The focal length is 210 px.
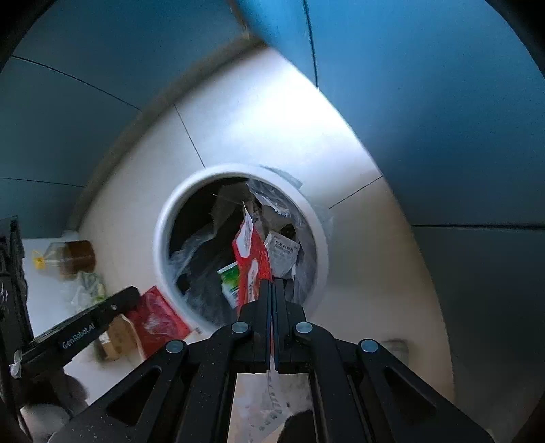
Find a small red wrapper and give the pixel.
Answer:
[154,317]

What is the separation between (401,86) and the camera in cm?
16.0

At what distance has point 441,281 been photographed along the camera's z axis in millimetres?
343

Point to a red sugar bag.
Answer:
(250, 258)

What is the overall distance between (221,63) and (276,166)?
0.463 meters

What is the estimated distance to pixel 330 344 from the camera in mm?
66

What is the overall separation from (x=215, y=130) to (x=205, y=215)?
34.3cm

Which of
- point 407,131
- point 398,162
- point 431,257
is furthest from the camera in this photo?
point 431,257

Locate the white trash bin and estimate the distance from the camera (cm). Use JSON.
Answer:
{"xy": [160, 245], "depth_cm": 28.8}

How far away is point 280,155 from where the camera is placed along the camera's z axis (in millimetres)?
512

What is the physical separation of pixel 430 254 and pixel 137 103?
0.929m

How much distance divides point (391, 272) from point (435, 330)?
0.833ft

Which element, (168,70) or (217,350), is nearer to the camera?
(217,350)

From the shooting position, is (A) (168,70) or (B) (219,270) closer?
(B) (219,270)

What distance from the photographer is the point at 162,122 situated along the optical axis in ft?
2.003

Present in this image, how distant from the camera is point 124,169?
66.3 cm

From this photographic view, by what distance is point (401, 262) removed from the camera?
0.445 m

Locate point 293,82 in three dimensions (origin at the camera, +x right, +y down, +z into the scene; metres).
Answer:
(0.058, -0.421, 0.493)

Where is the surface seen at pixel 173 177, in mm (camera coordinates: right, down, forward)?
(-316, -166, 597)

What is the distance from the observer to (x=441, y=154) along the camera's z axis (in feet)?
0.553
